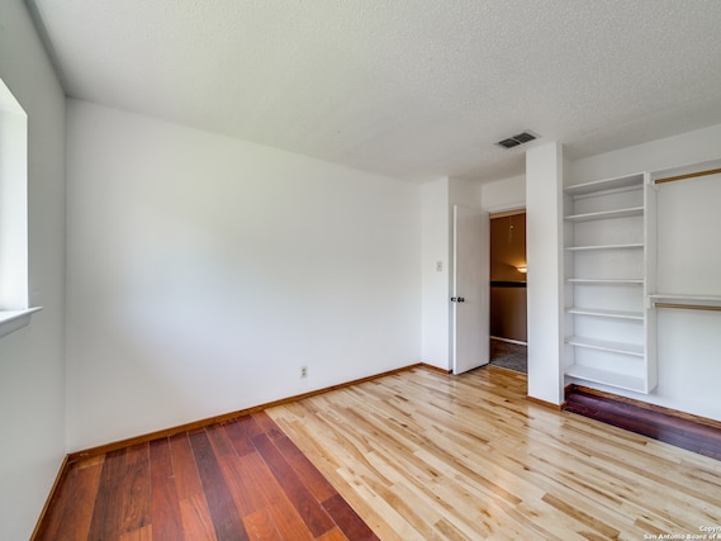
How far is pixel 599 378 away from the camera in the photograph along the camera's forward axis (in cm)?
286

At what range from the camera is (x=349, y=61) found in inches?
66.1

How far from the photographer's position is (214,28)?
1433 millimetres

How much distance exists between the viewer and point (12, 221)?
49.1 inches

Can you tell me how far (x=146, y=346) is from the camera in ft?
7.02

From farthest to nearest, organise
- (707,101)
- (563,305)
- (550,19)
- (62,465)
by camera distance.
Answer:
(563,305), (707,101), (62,465), (550,19)

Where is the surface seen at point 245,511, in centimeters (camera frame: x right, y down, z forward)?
(-63, 130, 158)

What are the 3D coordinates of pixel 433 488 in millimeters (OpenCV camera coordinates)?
(426, 1284, 1771)

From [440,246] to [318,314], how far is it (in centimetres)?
182

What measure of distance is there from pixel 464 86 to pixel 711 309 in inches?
108

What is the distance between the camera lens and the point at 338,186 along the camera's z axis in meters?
3.25

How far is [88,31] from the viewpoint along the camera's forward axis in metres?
1.42

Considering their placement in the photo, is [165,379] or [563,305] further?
[563,305]

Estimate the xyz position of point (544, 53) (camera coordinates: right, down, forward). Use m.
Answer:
(1.00, -1.18, 1.67)

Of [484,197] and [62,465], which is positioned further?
[484,197]

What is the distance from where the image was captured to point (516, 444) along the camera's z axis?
7.35 ft

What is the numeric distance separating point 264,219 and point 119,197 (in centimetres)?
107

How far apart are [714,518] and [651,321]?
5.00 ft

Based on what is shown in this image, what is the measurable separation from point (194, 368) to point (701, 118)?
175 inches

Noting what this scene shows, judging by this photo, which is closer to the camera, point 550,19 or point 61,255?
point 550,19

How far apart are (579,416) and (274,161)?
11.8 feet

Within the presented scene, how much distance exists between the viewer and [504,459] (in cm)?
206

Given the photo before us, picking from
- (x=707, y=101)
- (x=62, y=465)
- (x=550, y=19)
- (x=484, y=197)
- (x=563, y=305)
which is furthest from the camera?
(x=484, y=197)
